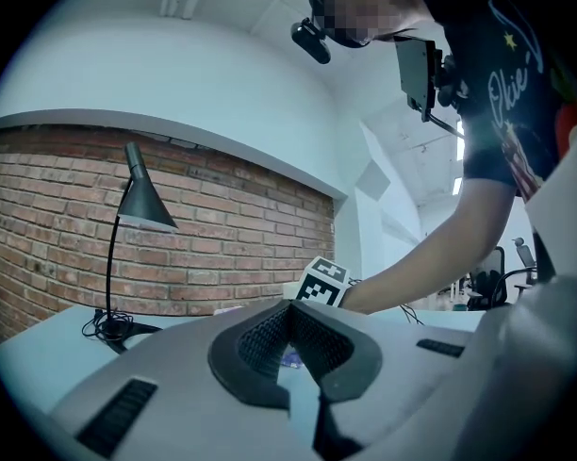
(1) Would you say the surface at <304, 298> lies more than 46cm from where the camera is? Return a boolean.
Solution: false
(2) Estimate the camera's range to the surface at <353, 167>. A rough figure will do.
Solution: Depth: 88cm.
(3) What distance is there between the surface at <304, 298> and the surface at <198, 215>? A rough figure will do.
Solution: Roughly 49cm.
(4) Need the farther of the surface at <198, 215> and the surface at <289, 122> from the camera.
Solution: The surface at <289, 122>, I'd say.
(5) I want to know how far the surface at <325, 162> is from the camera. A rough figure will do.
Solution: The surface at <325, 162> sits about 81cm away.
(6) Which is closest to the camera between the surface at <274, 213> and the surface at <228, 290>?
Solution: The surface at <228, 290> sits closer.
(7) Compute the norm of the vector from the surface at <325, 162> to the surface at <274, 213>. A rough figure will do.
Solution: About 46cm, straight-line.
(8) Estimate the true distance between the surface at <289, 122> and the surface at <353, 167>. A rough figure will do.
Solution: About 51cm, straight-line.
